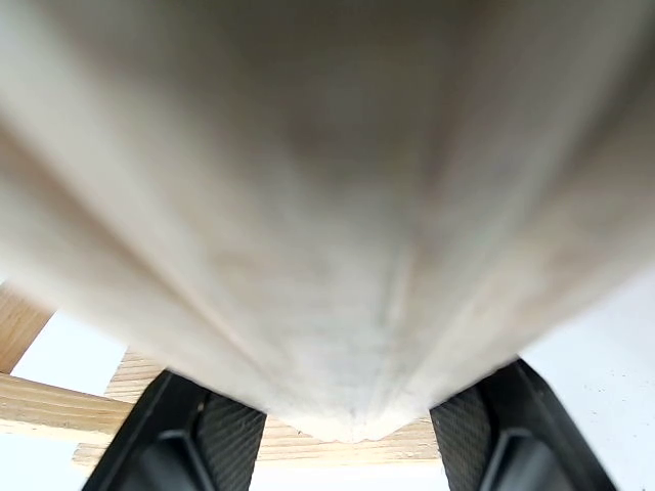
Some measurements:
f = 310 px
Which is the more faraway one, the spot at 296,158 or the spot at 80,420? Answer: spot at 80,420
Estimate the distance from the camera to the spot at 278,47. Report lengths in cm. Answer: 3.7
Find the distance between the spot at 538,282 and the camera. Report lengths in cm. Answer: 5.3
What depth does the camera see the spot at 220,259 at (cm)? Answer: 4.7
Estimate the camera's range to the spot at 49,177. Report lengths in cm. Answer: 4.3
